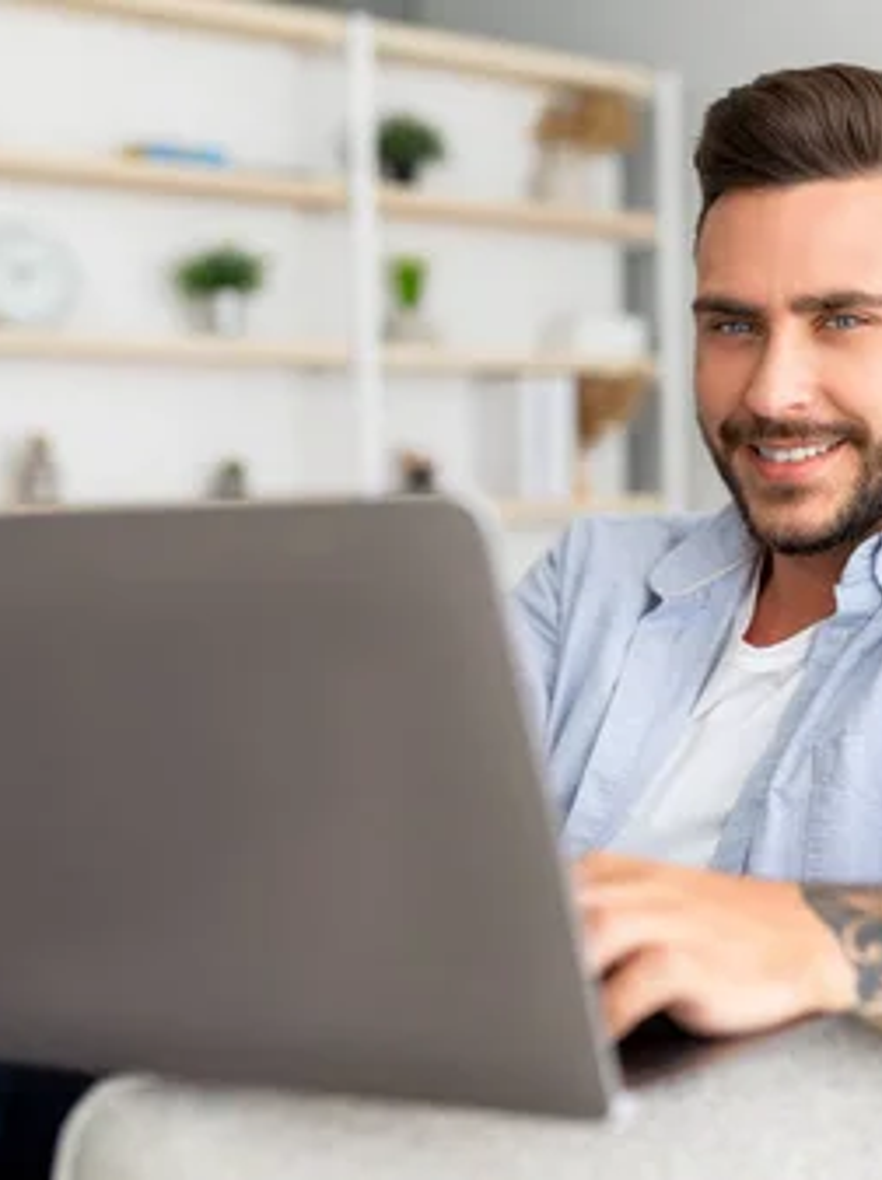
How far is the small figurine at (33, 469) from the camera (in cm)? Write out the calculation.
Edge pixels: (36, 431), (36, 507)
Physical span ≈ 18.7 cm
Apparent span = 507 − 431 = 76 px
Focal length ≈ 2190 px
Distance = focal length × physical span / apparent span = 2190 × 18.7 / 76 = 538.9 cm
